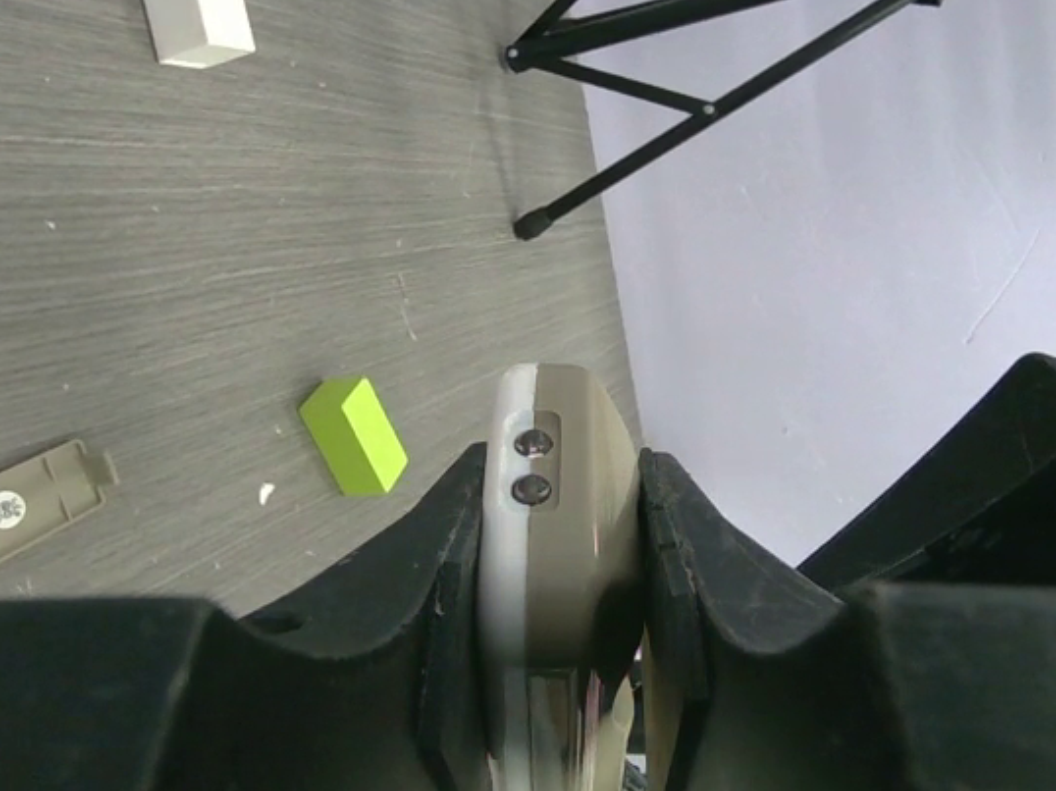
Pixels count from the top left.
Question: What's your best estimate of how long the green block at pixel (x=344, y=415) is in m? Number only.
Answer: 0.057

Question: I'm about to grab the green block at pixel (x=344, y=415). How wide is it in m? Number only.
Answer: 0.034

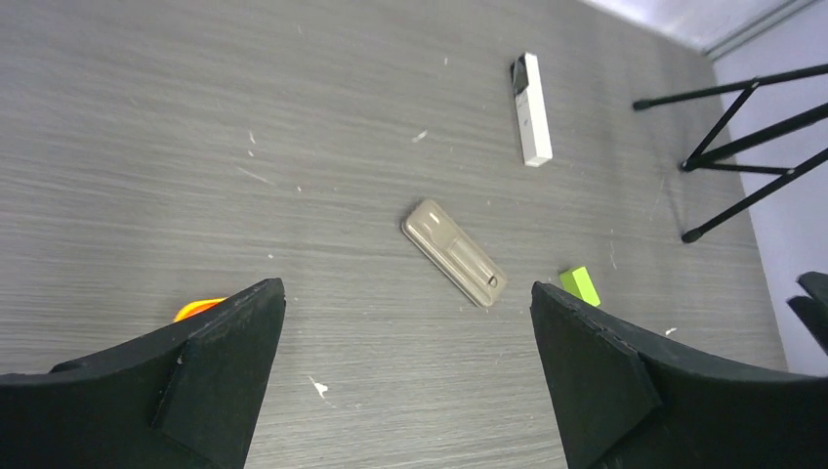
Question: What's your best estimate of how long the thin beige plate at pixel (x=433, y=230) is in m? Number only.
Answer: 0.132

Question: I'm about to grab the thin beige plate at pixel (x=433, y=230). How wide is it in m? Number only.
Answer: 0.046

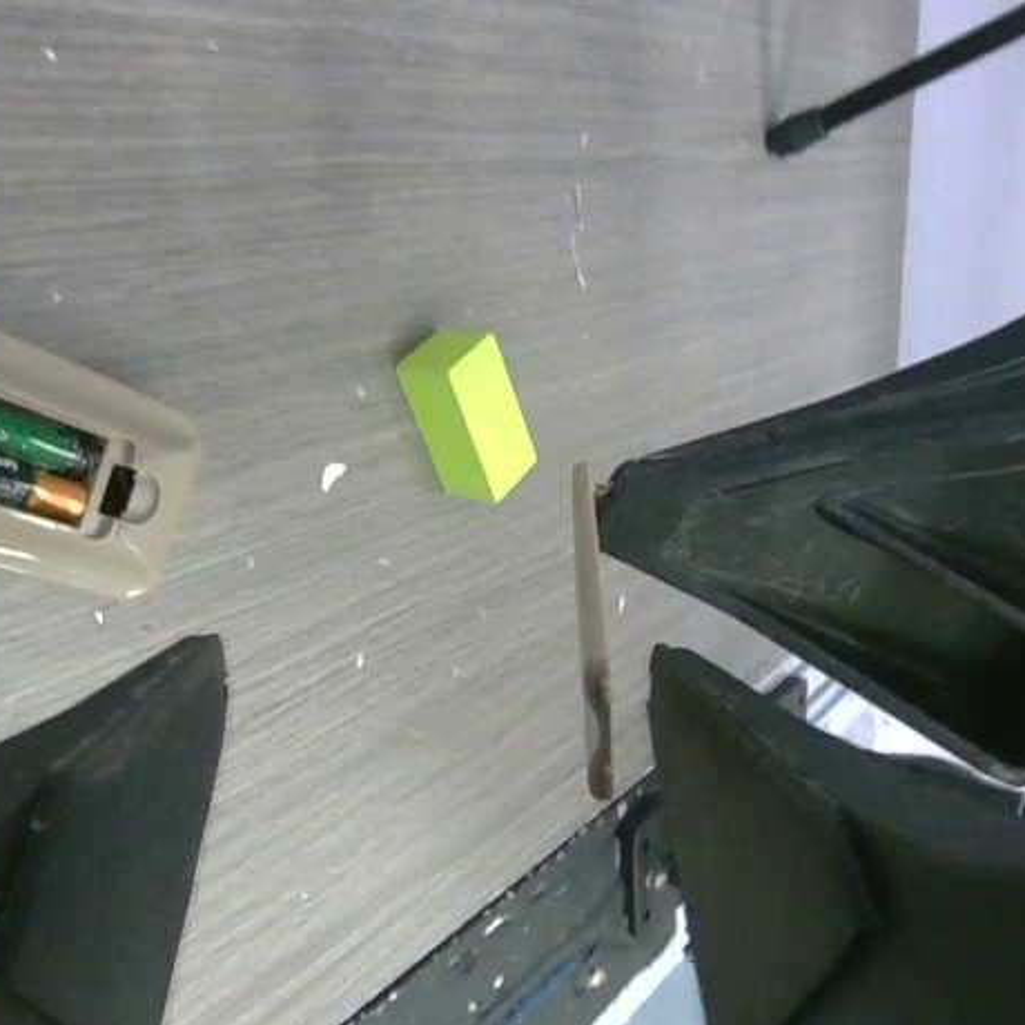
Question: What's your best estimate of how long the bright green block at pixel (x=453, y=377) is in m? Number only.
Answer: 0.057

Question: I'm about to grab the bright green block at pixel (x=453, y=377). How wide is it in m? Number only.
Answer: 0.032

